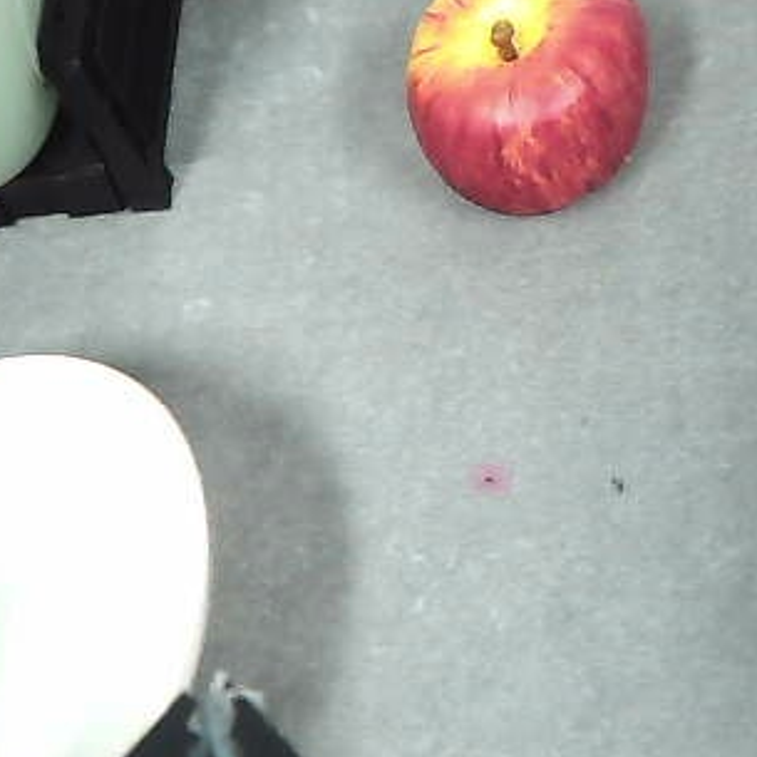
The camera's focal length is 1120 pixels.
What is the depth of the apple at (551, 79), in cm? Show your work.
Real span ≈ 6.9 cm
Edge pixels: (408, 79), (649, 79)
Apparent span = 649 - 408 = 241 px
Distance from the camera = focal length × real span / apparent span = 1120 × 6.9 / 241 = 32.1 cm
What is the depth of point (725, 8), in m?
0.38
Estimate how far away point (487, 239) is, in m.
0.38
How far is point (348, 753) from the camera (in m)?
0.33
